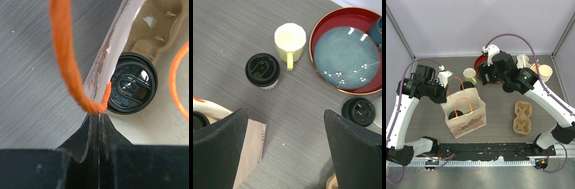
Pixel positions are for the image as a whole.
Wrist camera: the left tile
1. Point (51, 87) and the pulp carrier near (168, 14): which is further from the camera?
The more distant is point (51, 87).
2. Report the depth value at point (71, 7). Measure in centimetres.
Its depth is about 34.4 cm.
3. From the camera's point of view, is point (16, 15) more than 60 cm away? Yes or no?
No
